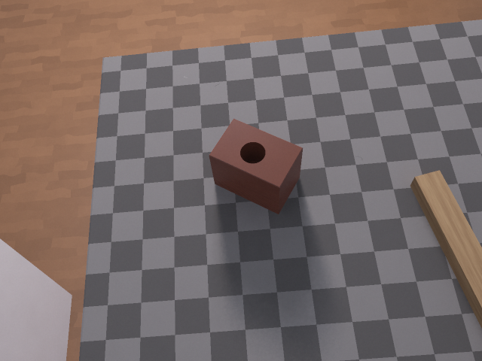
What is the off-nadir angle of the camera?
28 degrees
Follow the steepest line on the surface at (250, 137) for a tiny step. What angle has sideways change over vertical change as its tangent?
90 degrees
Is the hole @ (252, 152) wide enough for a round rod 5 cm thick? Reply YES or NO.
NO
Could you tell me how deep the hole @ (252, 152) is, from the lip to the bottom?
3 cm
